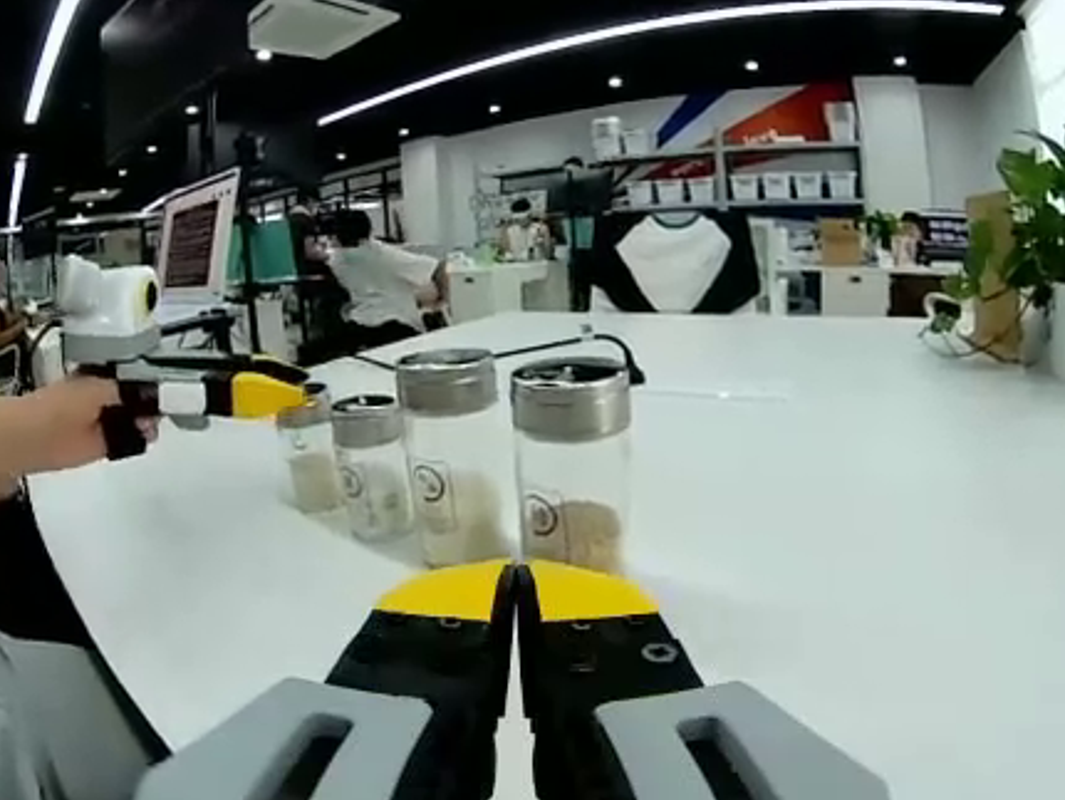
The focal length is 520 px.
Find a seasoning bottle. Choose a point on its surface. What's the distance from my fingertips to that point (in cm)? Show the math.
Where the fingertips would meet: pixel (556, 541), depth ≈ 12.8 cm
Seasoning bottle: pixel (573, 402), depth ≈ 21.7 cm
Forward = object depth - fingertip depth = 21.7 - 12.8 = 8.9 cm
Right of the fingertips ≈ 1.4 cm
Down from the fingertips ≈ -2.4 cm
Total distance = √(forward² + right² + down²) = √(8.9² + 1.4² + (-2.4)²) = 9.3 cm
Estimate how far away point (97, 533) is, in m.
0.28
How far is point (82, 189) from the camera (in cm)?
425.7
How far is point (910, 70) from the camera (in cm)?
349.4
